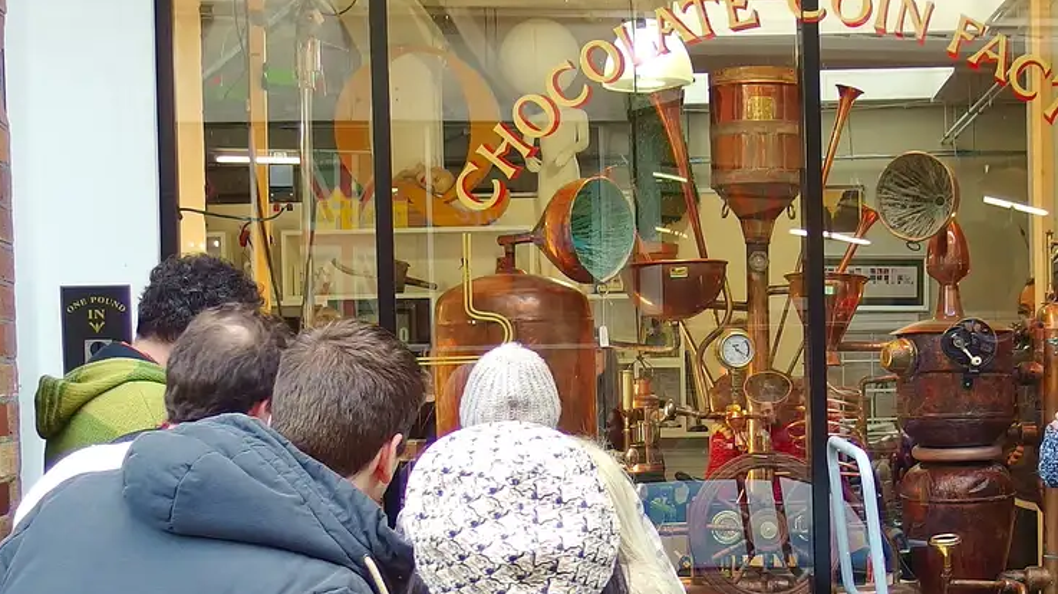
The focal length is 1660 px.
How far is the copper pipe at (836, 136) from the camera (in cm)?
502.7
